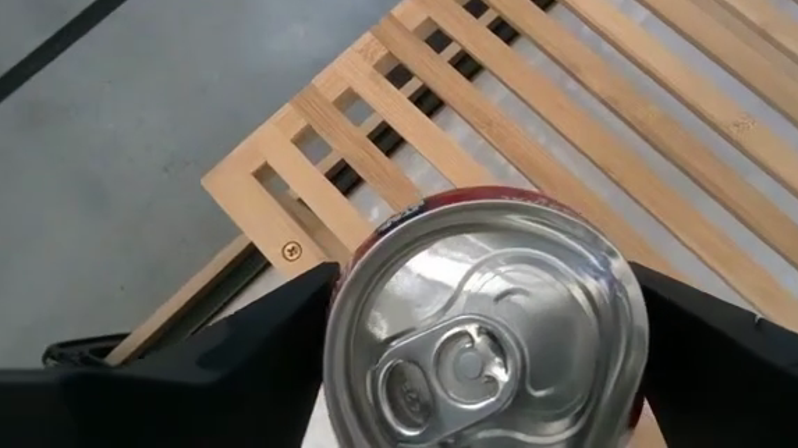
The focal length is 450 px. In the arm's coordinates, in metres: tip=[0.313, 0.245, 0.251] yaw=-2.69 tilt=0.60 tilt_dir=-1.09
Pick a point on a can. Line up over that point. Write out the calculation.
Can: pixel (486, 344)
Where the gripper would land: (469, 280)
Offset right in the image ≈ 0.000 m
Offset up in the image ≈ -0.013 m
Image right, in the arm's axes = (cos(yaw), sin(yaw)) = (cos(-2.69), sin(-2.69)) = (-0.900, -0.436)
Image up, in the arm's axes = (-sin(yaw), cos(yaw)) = (0.436, -0.900)
Move = offset right × image right + offset up × image up = 0.000 × (-0.900, -0.436) + (-0.013) × (0.436, -0.900) = (-0.006, 0.012) m
New position = tip + move = (0.313, 0.245) + (-0.006, 0.012) = (0.307, 0.257) m
Length of the move = √((-0.006)² + 0.012²) = 0.013 m
Lined up before the move (within 0.02 m)? 0.013 < 0.02, so yes
